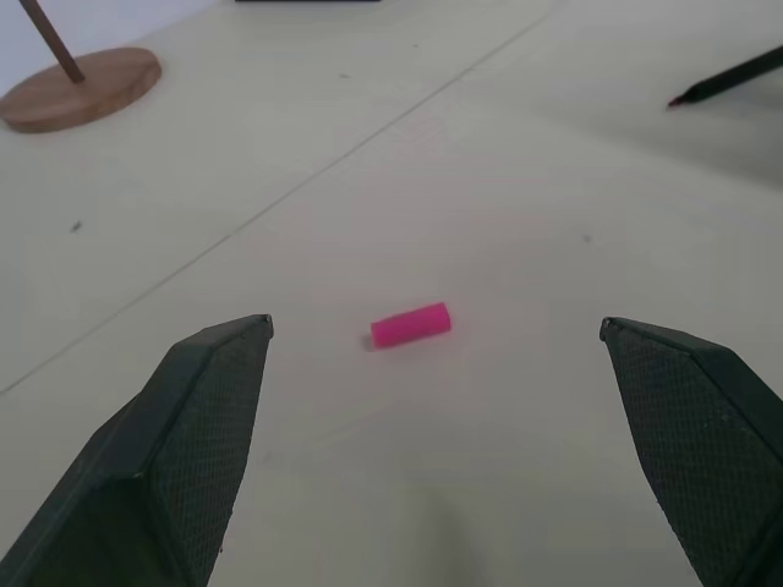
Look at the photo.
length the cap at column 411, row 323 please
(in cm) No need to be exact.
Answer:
roughly 3 cm
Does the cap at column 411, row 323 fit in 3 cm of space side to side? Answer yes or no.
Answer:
yes
